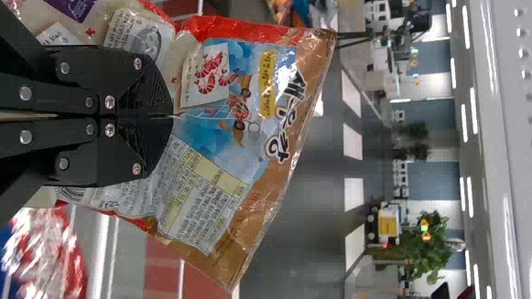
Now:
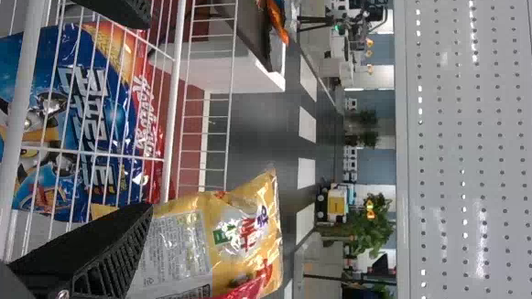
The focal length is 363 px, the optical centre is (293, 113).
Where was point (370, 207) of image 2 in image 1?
[424, 227]
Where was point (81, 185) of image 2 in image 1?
out of view
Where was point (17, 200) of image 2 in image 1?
out of view
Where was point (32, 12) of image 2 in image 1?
out of view
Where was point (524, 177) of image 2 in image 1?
out of view
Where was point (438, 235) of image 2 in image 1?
out of view
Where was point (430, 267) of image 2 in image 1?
out of view
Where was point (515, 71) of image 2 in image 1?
out of view
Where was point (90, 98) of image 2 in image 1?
out of view
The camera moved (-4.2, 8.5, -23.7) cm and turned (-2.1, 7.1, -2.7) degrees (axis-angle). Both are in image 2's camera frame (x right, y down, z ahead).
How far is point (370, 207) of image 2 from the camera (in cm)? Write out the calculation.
In image 1: (424, 227)
Lens distortion: small
With the camera's turn undone = (424, 227) rotated by (2.1, -7.1, 2.7) degrees = (369, 214)
Parallax in y = 214 - 207 = 7 px, too small to triangulate
Estimated depth ≈ 743.8 cm
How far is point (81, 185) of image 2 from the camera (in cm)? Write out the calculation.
In image 1: out of view, so can't triangulate
Estimated depth ≈ 47.3 cm
